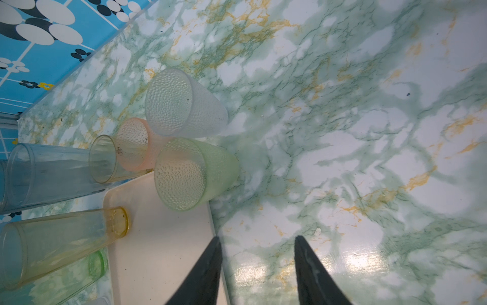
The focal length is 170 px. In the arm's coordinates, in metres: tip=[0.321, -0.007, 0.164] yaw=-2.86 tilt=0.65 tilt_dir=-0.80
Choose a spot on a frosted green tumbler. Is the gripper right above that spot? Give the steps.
Frosted green tumbler: pixel (196, 169)
Going straight down, the gripper lands at: (293, 197)
Error right in the picture ≈ -0.087 m
Error up in the picture ≈ 0.037 m
Picture right, in the arm's axes = (cos(yaw), sin(yaw)) = (cos(-2.86), sin(-2.86)) = (-0.961, -0.278)
Picture up, in the arm's axes = (-sin(yaw), cos(yaw)) = (0.278, -0.961)
Move = error right × picture right + error up × picture up = -0.087 × (-0.961, -0.278) + 0.037 × (0.278, -0.961) = (0.094, -0.011) m
New position = tip + move = (0.321, -0.007) + (0.094, -0.011) = (0.415, -0.018) m
Length of the move = √(0.094² + (-0.011)²) = 0.095 m
Lined up (within 0.02 m)? 0.095 ≥ 0.02, so no
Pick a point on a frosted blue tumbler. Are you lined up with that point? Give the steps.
Frosted blue tumbler: pixel (59, 179)
Going straight down, the gripper lands at: (293, 197)
Error right in the picture ≈ -0.330 m
Error up in the picture ≈ 0.024 m
Picture right, in the arm's axes = (cos(yaw), sin(yaw)) = (cos(-2.86), sin(-2.86)) = (-0.961, -0.278)
Picture up, in the arm's axes = (-sin(yaw), cos(yaw)) = (0.278, -0.961)
Move = error right × picture right + error up × picture up = -0.330 × (-0.961, -0.278) + 0.024 × (0.278, -0.961) = (0.324, 0.069) m
New position = tip + move = (0.321, -0.007) + (0.324, 0.069) = (0.645, 0.062) m
Length of the move = √(0.324² + 0.069²) = 0.331 m
Lined up (within 0.02 m)? 0.331 ≥ 0.02, so no
